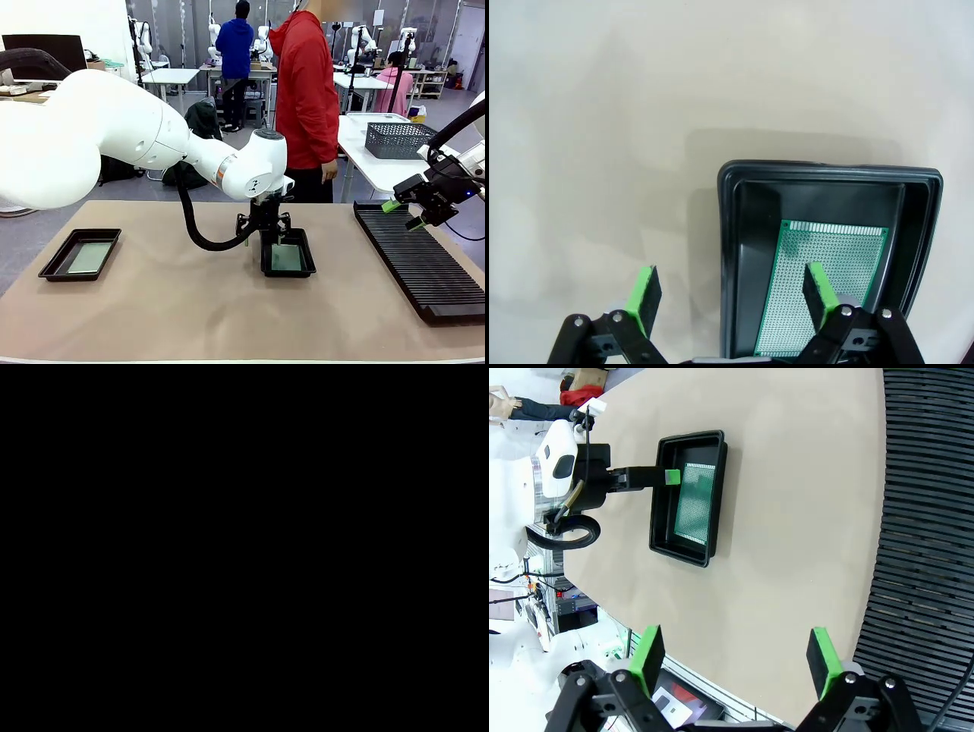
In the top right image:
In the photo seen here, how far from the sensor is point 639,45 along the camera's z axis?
0.143 metres

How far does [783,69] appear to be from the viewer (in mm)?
150

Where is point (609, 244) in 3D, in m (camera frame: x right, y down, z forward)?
(-0.082, 0.039, 0.169)

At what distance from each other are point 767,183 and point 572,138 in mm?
127

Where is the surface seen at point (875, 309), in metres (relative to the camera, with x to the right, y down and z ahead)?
(0.116, 0.100, 0.184)

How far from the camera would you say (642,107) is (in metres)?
0.151

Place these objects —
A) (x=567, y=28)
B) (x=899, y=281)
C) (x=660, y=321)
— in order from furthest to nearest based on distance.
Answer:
(x=660, y=321)
(x=899, y=281)
(x=567, y=28)

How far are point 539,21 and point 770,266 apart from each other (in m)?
0.238

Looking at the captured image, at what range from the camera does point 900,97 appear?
0.507 ft

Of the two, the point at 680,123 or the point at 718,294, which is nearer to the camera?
the point at 680,123

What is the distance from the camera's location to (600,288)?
0.579 ft

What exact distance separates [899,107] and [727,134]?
11.8 cm

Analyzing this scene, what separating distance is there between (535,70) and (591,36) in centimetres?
4.8

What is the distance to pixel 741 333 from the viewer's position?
0.611ft

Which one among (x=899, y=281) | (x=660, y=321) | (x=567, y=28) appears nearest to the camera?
(x=567, y=28)

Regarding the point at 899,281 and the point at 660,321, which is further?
the point at 660,321

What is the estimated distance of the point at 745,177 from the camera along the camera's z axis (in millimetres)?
134

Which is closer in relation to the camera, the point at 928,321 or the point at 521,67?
the point at 521,67

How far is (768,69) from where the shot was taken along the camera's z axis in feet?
0.490

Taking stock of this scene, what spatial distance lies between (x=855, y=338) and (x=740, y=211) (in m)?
0.098

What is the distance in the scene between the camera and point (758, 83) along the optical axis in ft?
0.496

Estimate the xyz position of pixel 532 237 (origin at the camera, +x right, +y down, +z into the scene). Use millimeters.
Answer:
(-152, 39, 166)

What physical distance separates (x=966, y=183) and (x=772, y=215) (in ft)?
0.571
